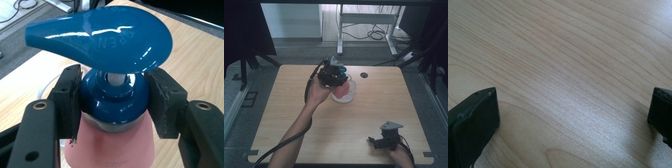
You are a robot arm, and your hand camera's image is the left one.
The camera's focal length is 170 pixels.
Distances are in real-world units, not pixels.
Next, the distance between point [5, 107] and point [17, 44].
approximately 1230 millimetres
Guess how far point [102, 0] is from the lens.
approximately 1559 millimetres
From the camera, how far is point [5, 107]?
approximately 350 millimetres
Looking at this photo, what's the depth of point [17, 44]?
approximately 1371 millimetres
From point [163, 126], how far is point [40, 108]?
approximately 58 millimetres
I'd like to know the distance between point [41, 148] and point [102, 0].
approximately 1710 millimetres
